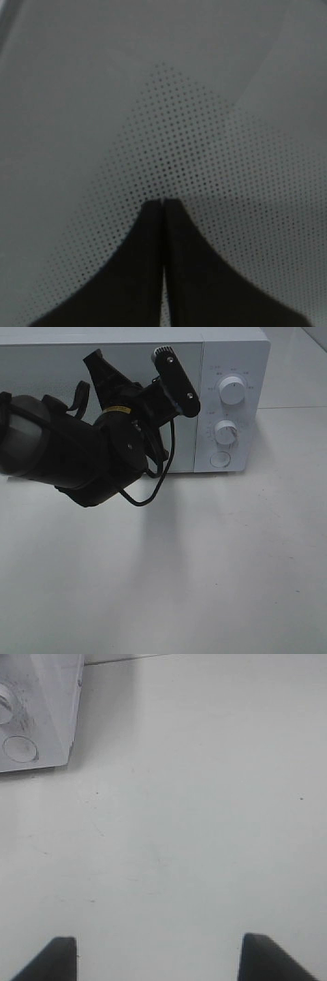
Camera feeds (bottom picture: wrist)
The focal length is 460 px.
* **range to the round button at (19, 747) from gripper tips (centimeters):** 43.8
